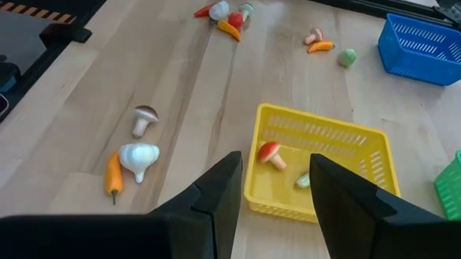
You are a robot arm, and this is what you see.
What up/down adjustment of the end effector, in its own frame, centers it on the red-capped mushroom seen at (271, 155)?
down 8.2cm
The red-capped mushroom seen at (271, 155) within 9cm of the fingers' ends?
nope
